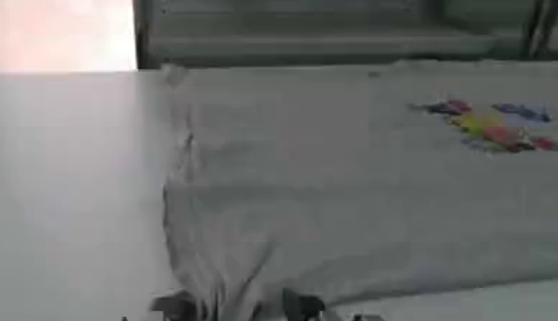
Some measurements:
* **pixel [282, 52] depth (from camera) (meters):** 1.208
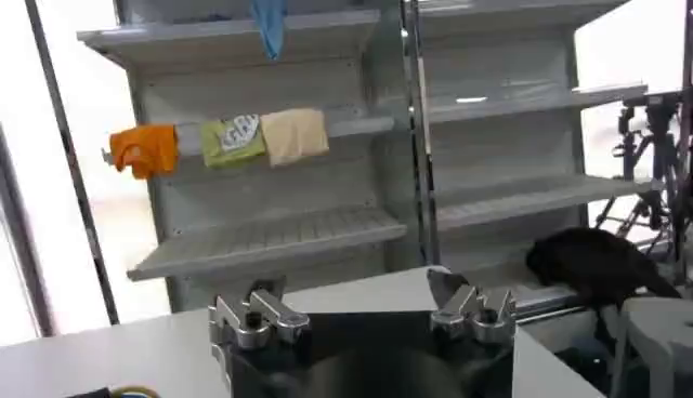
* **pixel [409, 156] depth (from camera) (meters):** 1.122
